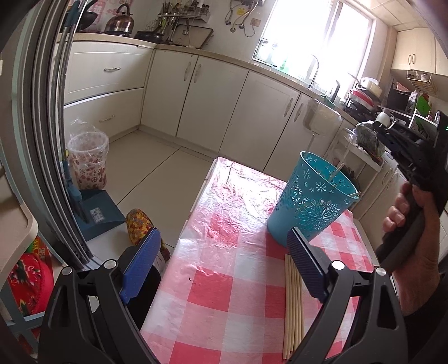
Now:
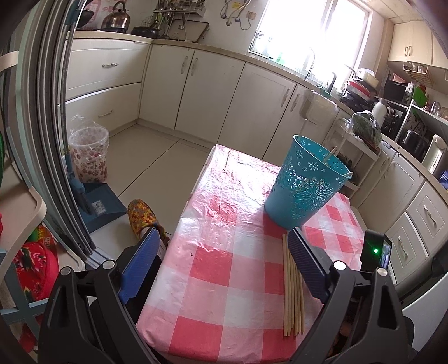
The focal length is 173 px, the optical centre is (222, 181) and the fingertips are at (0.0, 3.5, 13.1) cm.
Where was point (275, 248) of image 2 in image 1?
[277, 270]
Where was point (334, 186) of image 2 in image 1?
[341, 207]
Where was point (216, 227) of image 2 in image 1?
[216, 249]
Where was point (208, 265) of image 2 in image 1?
[207, 290]
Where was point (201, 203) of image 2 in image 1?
[200, 223]
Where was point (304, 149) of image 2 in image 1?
[312, 169]
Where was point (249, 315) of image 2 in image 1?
[249, 340]
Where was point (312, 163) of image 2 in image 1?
[319, 183]
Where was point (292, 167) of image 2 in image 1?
[298, 186]
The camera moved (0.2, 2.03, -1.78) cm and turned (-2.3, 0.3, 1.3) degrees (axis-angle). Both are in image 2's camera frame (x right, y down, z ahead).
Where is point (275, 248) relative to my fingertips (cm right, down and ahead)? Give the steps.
Same point in image 1: (277, 270)
Lens distortion: too large to triangulate
Estimated depth ~ 28.2 cm
Right of the camera ~ 9.5 cm
Down from the camera ~ 11.8 cm
From the fingertips = (right, down, depth) - fingertips = (9.5, 11.8, 28.2) - (0.0, 3.5, 13.1) = (9.5, 8.3, 15.1) cm
If I closed now, would that point be between the fingertips? no
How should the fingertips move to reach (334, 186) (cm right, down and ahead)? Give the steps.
Same point in image 1: (341, 207)
Lens distortion: too large to triangulate
Estimated depth ~ 24.5 cm
Right of the camera ~ 18.6 cm
Down from the camera ~ 0.7 cm
From the fingertips = (right, down, depth) - fingertips = (18.6, 0.7, 24.5) - (0.0, 3.5, 13.1) = (18.6, -2.8, 11.4) cm
If I closed now, would that point be between the fingertips? no
